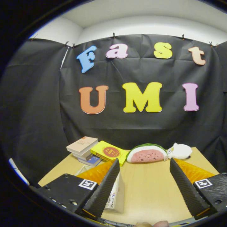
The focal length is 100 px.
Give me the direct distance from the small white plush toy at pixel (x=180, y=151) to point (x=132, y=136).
48.1 centimeters

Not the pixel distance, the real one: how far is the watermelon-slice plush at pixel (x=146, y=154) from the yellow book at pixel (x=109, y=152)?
27.1 centimeters

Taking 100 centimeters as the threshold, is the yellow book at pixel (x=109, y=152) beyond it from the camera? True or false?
False

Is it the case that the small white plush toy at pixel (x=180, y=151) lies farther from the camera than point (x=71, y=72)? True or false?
False

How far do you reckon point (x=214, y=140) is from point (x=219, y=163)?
35.9 centimeters

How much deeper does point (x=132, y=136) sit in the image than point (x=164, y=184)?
57.8 centimeters

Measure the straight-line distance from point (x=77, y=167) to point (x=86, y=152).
16.6 centimeters

